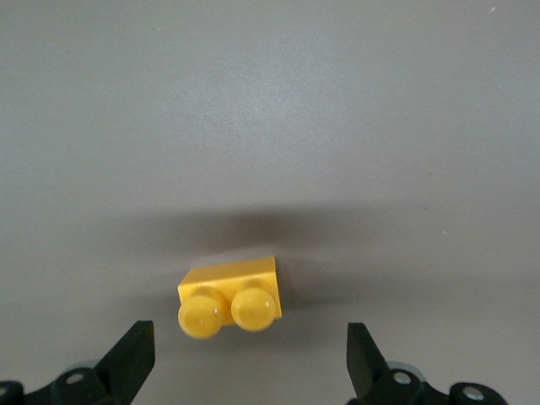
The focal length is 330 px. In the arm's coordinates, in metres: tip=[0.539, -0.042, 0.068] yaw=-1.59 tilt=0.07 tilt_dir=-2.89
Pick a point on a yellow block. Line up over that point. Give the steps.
Yellow block: pixel (229, 299)
Where the gripper would land: (254, 302)
Gap right in the picture ≈ -0.016 m
Gap up in the picture ≈ -0.003 m
Picture right, in the arm's axes = (cos(yaw), sin(yaw)) = (cos(-1.59), sin(-1.59)) = (-0.019, -1.000)
Picture up, in the arm's axes = (-sin(yaw), cos(yaw)) = (1.000, -0.019)
Move = gap right × picture right + gap up × picture up = -0.016 × (-0.019, -1.000) + (-0.003) × (1.000, -0.019) = (-0.003, 0.016) m
New position = tip + move = (0.539, -0.042) + (-0.003, 0.016) = (0.536, -0.026) m
Length of the move = √((-0.003)² + 0.016²) = 0.016 m
Already lined up (within 0.02 m)? 0.016 < 0.02, so yes
